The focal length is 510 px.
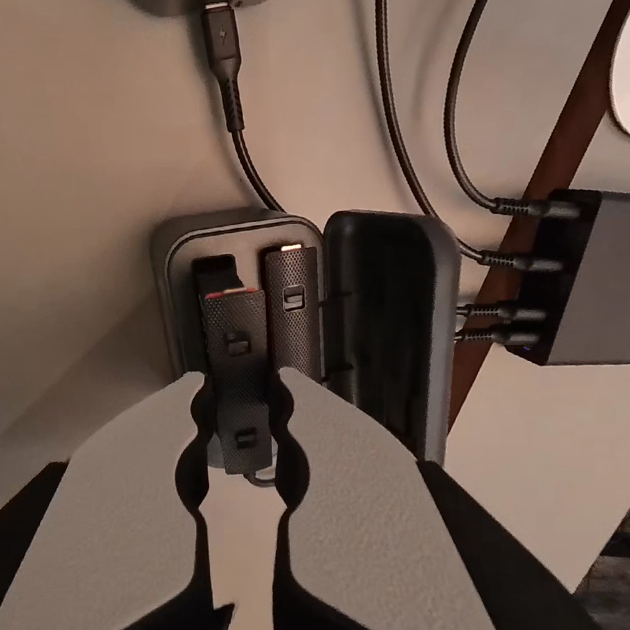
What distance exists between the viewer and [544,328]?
233 millimetres

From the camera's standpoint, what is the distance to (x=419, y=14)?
7.90 inches

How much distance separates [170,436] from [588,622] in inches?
2.88

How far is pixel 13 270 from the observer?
0.166 meters

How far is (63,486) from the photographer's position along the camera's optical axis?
3.12 inches

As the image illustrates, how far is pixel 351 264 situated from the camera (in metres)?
0.151

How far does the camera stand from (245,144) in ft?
0.615

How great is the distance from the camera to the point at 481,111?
0.219 m

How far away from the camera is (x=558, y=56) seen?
22.6cm

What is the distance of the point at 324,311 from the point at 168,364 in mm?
72

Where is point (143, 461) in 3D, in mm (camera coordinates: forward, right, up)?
(87, -32, -28)

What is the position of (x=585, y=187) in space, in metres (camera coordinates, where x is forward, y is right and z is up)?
(0.247, 0.110, 0.048)

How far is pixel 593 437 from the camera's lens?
0.978 ft

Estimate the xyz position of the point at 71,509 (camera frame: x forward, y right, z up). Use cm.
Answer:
(7.4, -4.1, -3.2)
